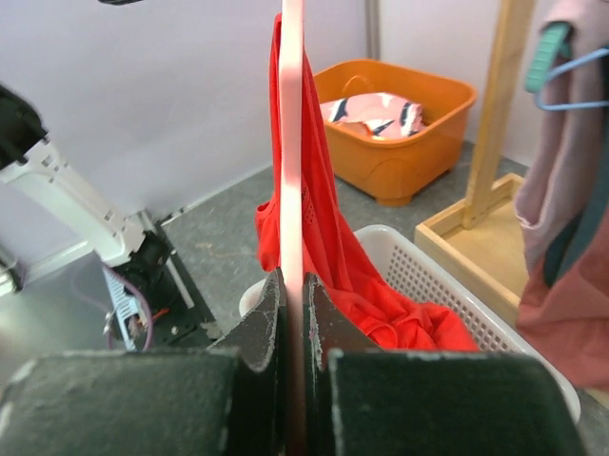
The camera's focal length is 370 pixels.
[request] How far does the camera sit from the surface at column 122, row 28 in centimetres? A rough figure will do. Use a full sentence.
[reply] The distance from the camera to the surface at column 122, row 28 is 70 centimeters.
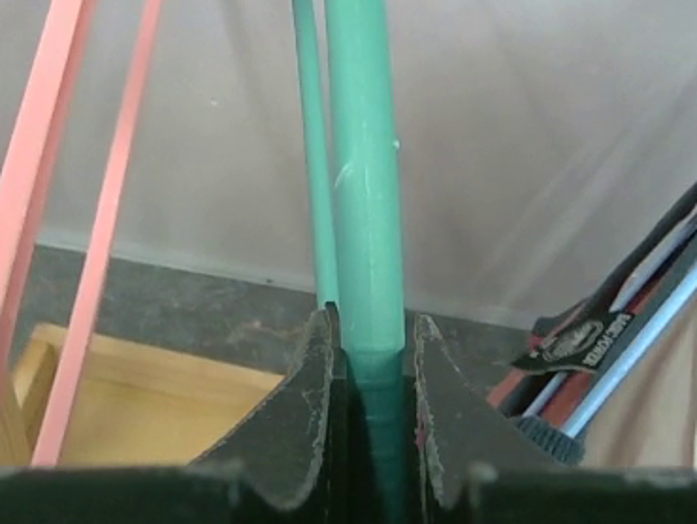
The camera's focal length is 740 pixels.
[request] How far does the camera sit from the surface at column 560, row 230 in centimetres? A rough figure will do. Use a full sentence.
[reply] The distance from the camera to the surface at column 560, row 230 is 63 centimeters.
